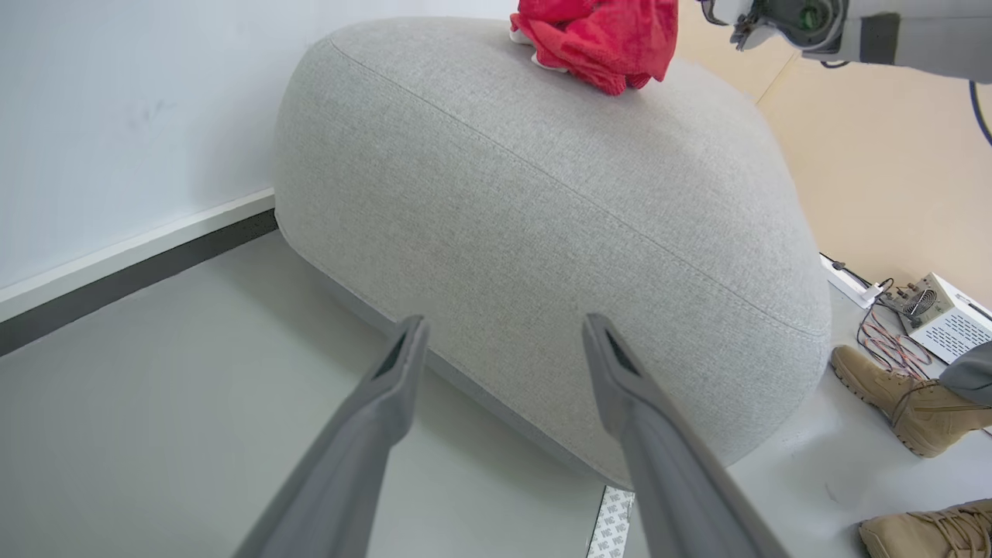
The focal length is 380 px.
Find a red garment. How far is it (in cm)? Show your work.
Pixel: (601, 39)
Endpoints: (535, 47), (675, 47)
Apparent size = 675 - 535 = 140 px
True size ~ 12.5 cm
Distance = focal length * true size / apparent size = 380 * 12.5 / 140 = 33.9 cm
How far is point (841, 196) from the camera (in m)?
1.169
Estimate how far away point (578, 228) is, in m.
0.285
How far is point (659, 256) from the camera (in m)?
0.278
